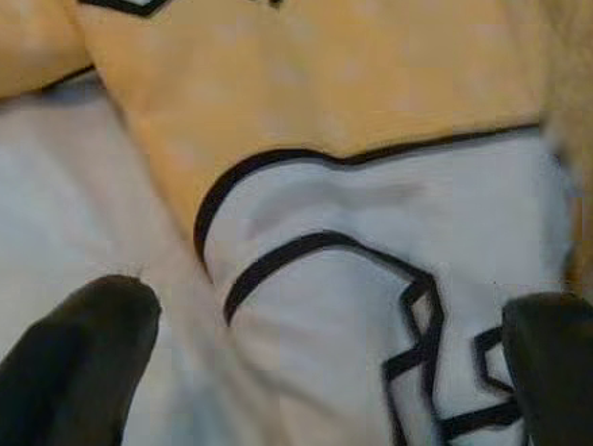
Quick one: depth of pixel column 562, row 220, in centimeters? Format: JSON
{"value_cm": 19.9}
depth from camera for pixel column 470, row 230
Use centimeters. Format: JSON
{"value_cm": 18.1}
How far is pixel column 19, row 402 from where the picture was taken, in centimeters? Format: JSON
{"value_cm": 6.1}
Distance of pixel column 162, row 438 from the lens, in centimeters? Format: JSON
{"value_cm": 14.0}
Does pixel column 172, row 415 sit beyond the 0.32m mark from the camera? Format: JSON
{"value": false}
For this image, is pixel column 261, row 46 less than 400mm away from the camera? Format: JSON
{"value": true}
